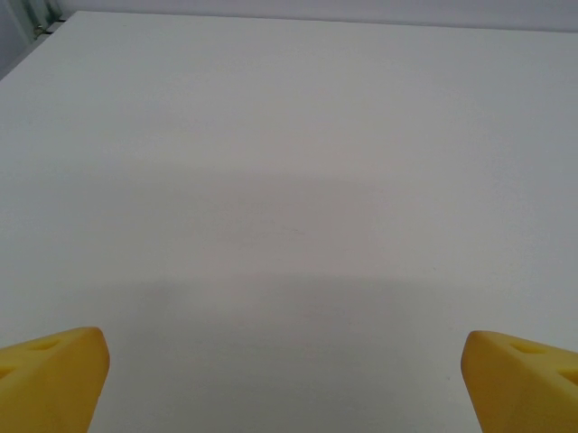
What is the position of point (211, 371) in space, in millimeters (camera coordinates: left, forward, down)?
(33, 159, 70)

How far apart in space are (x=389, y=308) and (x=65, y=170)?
0.22 metres

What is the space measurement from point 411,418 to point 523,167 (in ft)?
0.64

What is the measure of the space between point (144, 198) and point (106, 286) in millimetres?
62

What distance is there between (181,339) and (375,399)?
92 millimetres

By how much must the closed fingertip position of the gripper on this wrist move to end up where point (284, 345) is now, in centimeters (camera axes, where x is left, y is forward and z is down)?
(0.3, 7.4, 2.6)

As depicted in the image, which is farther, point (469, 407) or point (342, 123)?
point (342, 123)

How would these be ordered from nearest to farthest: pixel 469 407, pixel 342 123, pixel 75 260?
pixel 469 407, pixel 75 260, pixel 342 123

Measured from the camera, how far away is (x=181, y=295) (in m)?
0.18

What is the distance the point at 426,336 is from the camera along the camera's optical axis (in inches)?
6.74

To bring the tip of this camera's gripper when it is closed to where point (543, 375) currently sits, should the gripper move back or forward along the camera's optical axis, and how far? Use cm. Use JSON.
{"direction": "back", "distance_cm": 2.5}

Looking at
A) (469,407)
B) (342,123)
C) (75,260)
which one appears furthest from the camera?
(342,123)

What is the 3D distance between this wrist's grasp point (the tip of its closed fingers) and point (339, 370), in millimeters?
79

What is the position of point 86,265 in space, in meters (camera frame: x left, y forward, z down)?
(0.108, 0.191, 0.027)

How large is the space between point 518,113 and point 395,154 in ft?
0.42

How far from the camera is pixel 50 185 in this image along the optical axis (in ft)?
0.74

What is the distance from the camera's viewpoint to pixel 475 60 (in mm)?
348

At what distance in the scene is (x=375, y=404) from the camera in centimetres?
15.2

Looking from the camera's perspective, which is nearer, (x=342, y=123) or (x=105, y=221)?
(x=105, y=221)

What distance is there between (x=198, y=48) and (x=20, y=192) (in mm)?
214

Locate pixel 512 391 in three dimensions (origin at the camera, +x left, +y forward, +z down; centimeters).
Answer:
(-4.9, 7.6, 3.8)

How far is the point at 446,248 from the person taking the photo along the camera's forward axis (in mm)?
204

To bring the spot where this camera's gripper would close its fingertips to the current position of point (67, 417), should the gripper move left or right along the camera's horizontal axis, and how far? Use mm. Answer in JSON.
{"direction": "left", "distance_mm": 50}

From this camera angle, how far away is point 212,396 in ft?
0.50

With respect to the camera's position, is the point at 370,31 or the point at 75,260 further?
the point at 370,31

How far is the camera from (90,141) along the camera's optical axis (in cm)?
25.5

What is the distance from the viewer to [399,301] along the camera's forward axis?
18.2cm
